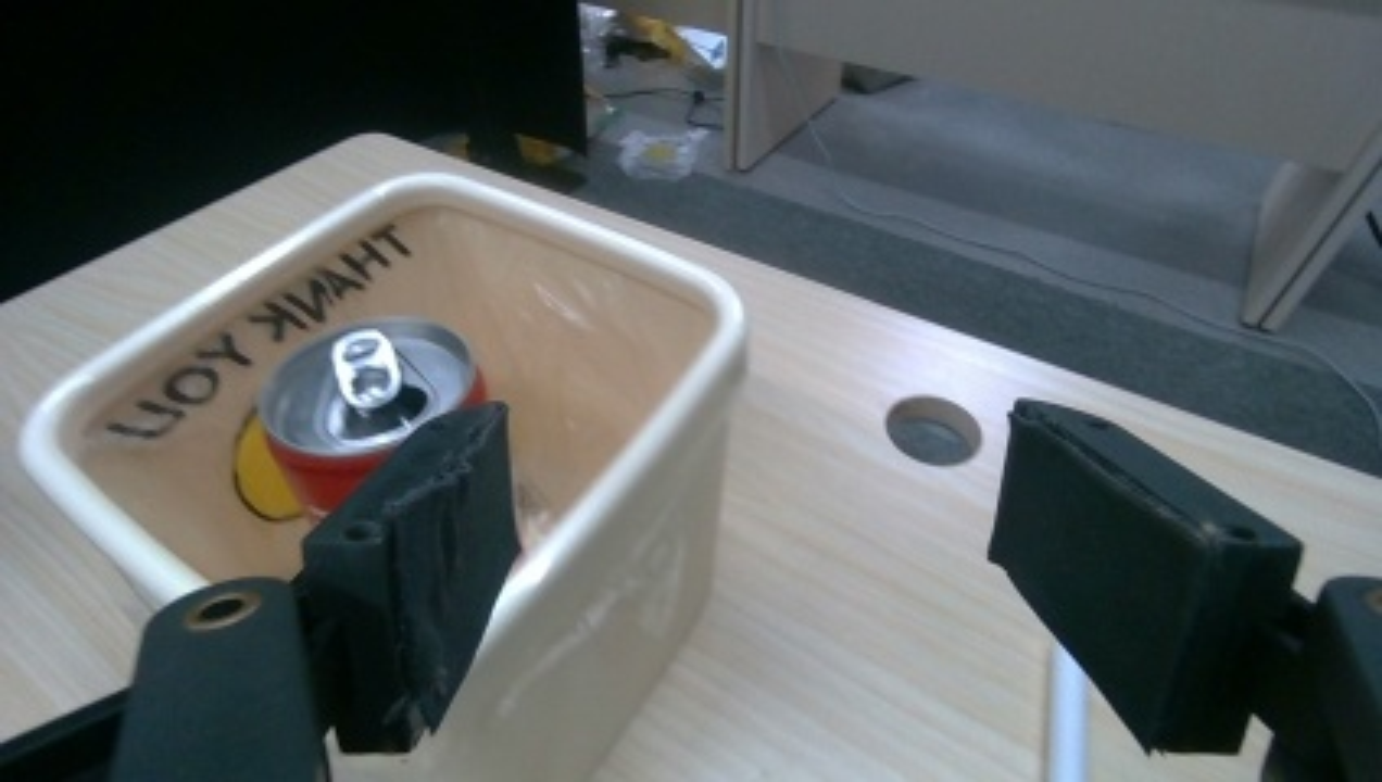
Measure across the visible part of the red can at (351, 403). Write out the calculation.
True span ~ 5.4 cm
Edges: (277, 458), (448, 333)
Apparent span = sqrt((448 - 277)**2 + (458 - 333)**2) = 212 px
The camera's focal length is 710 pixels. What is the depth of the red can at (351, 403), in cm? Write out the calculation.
Depth = focal length * true span / apparent span = 710 * 5.4 / 212 = 18.1 cm
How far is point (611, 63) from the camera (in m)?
2.392
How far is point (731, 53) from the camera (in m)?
1.678
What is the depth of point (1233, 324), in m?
1.454
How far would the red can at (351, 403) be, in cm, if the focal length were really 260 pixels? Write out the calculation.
Depth = focal length * true span / apparent span = 260 * 5.4 / 212 = 6.6 cm
